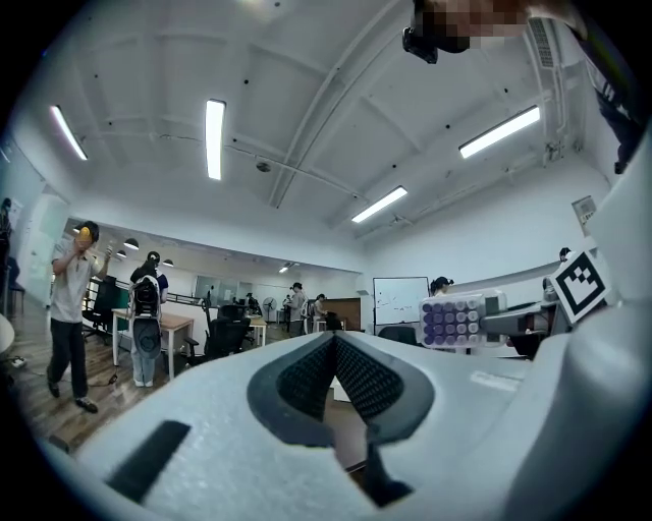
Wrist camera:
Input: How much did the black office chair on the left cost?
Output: Can't tell from the photo
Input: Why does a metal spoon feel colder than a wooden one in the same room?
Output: Metal conducts heat away from your hand faster than wood does.
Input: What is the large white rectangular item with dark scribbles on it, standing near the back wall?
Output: A whiteboard
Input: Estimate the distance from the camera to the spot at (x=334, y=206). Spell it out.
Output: Three hundred forty-nine centimetres
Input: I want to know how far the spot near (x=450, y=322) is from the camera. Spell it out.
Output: Twenty-one centimetres
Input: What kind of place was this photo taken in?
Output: An indoor office or workshop
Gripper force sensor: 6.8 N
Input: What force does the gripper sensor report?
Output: 6.8 N
